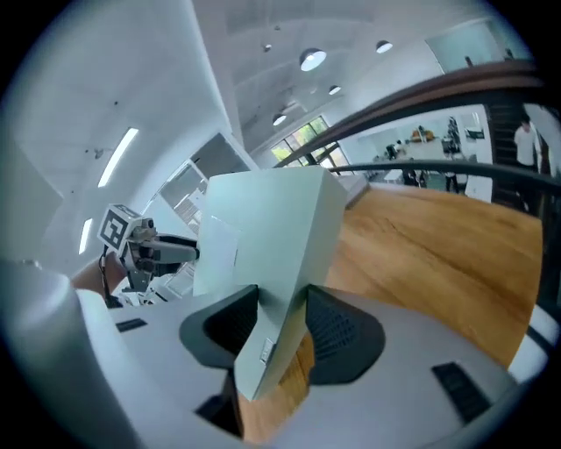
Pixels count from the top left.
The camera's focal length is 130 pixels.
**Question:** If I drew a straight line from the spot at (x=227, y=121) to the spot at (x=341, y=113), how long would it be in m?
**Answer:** 6.61 m

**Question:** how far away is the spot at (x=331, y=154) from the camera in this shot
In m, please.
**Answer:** 6.57 m

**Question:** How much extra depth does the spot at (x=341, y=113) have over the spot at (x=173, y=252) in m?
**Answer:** 5.18 m

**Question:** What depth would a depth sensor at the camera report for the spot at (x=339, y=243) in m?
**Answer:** 0.33 m

